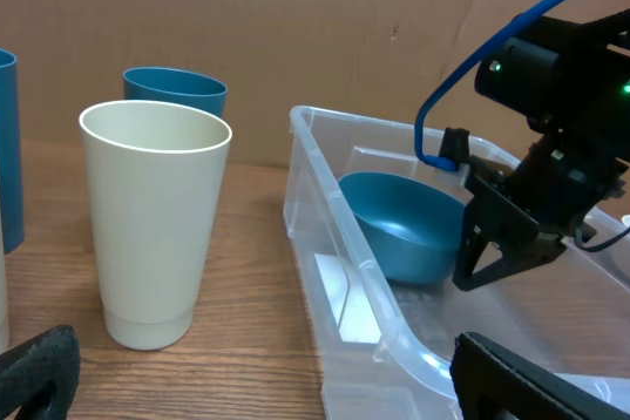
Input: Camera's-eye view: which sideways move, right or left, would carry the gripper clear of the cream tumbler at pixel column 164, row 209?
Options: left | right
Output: right
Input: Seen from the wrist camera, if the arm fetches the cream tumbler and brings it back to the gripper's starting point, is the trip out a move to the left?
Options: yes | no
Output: yes
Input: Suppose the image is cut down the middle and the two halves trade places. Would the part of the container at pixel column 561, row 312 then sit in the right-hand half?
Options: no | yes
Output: no
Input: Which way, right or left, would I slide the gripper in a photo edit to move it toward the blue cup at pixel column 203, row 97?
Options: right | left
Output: left
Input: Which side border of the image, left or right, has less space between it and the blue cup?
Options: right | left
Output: left
